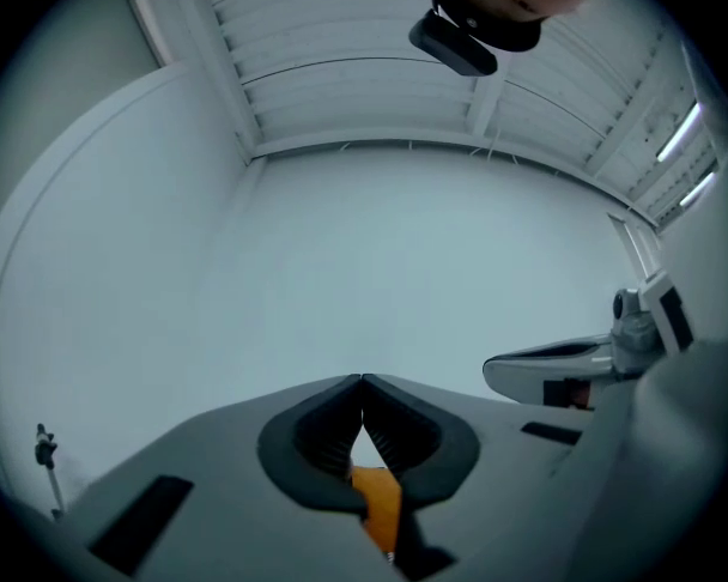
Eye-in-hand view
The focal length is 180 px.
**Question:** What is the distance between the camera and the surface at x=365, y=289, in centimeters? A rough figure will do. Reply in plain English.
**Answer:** Looking through the camera, the surface at x=365, y=289 is about 74 cm away.

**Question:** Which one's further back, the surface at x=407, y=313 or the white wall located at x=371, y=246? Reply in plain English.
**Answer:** For the surface at x=407, y=313 versus the white wall located at x=371, y=246, the deeper object is the white wall located at x=371, y=246.

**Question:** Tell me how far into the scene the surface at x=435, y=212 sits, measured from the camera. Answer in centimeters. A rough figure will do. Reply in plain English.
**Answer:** In camera coordinates, the surface at x=435, y=212 has a depth of 87 cm.

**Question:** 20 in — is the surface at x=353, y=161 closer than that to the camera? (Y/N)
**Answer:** N

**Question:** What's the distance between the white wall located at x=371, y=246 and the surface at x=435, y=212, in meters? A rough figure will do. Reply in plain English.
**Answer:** The white wall located at x=371, y=246 and the surface at x=435, y=212 sit about 0.40 m from each other.

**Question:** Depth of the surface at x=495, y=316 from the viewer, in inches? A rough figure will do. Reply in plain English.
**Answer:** The distance from the camera to the surface at x=495, y=316 is 27 in.

